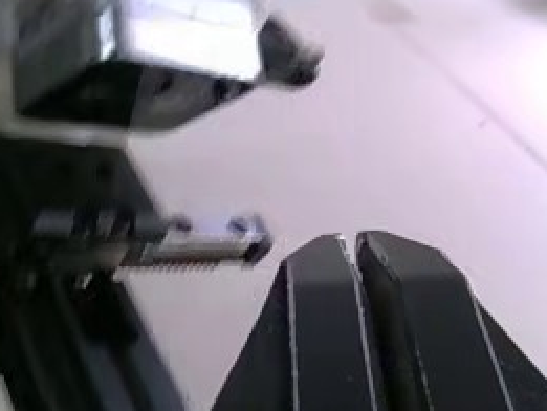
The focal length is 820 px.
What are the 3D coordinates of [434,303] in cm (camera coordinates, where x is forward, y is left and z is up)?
(7.6, -1.5, -0.9)

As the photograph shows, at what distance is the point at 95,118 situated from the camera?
0.517 feet

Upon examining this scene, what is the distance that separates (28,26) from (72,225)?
4.0cm

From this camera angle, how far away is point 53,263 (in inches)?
6.78

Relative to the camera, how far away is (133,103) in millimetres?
152

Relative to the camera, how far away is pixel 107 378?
16.6 cm

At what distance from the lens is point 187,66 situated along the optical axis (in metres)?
0.14

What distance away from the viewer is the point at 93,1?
137 millimetres

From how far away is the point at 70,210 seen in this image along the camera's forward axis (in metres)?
0.17

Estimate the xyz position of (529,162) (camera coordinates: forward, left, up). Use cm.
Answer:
(42.4, -13.3, 2.2)

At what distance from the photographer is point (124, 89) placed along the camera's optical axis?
0.14 meters

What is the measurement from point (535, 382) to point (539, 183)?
0.36m

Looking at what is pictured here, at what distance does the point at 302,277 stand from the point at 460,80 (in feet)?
1.50

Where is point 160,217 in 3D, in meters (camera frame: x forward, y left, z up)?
(0.185, 0.025, -0.003)

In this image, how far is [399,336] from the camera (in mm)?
73

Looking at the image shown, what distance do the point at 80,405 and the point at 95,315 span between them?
0.02 meters

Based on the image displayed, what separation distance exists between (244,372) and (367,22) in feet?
1.84
